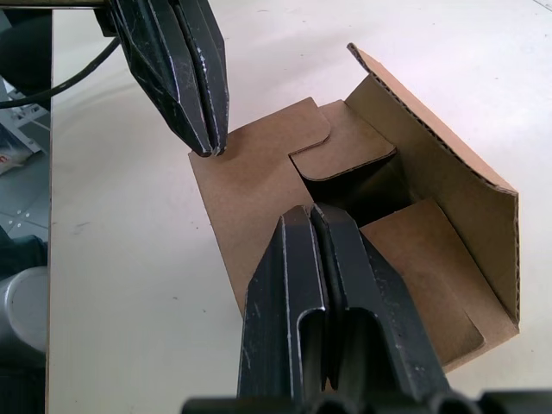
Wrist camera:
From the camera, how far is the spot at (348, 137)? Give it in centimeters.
11.9 cm
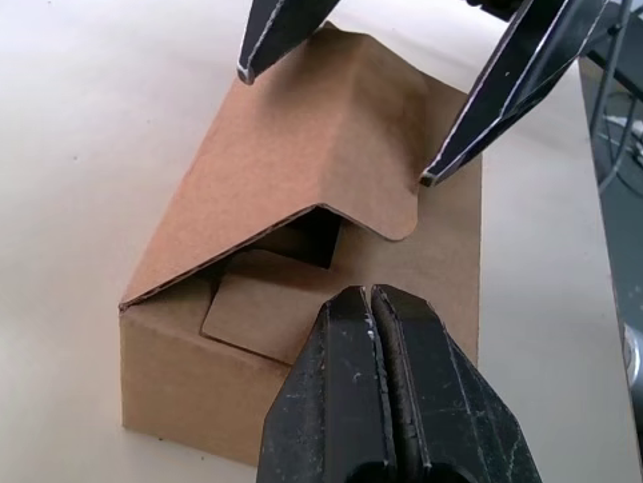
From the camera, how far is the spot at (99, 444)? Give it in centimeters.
12.5 cm
